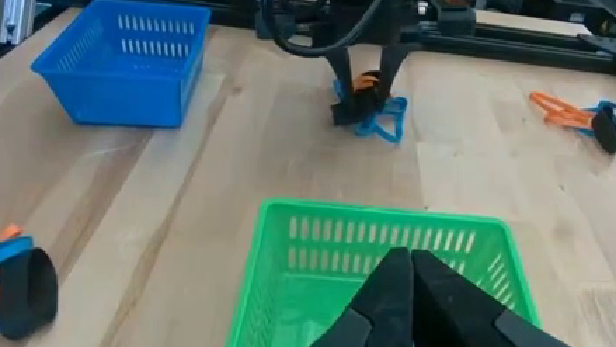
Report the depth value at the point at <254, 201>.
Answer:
About 14.0 in
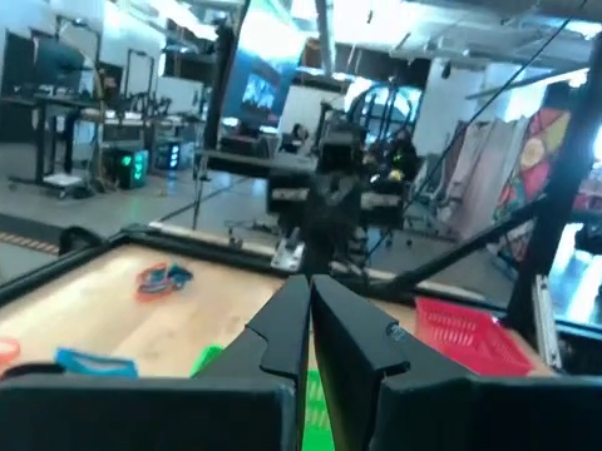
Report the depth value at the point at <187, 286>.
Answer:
About 24.2 in
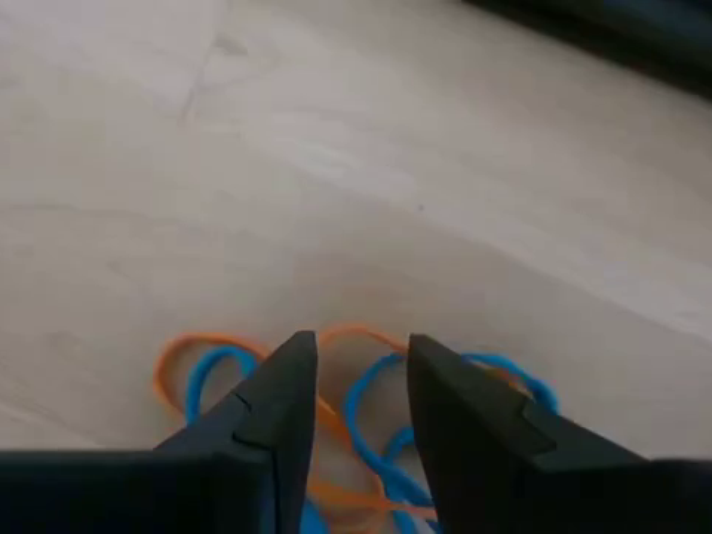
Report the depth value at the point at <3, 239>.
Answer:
About 5.1 in
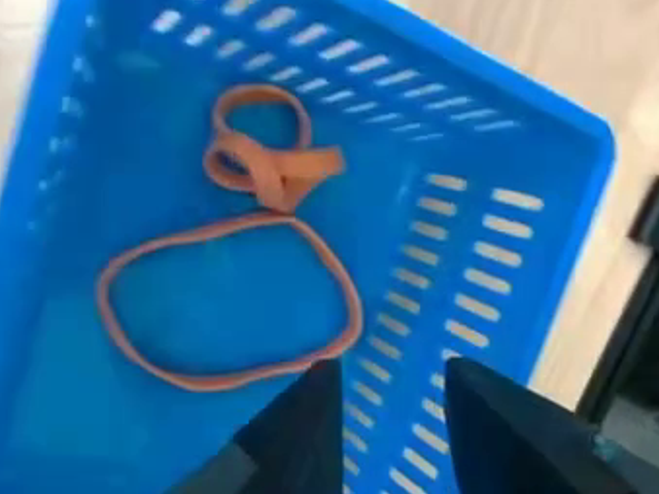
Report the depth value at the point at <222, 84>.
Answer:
About 5.9 in
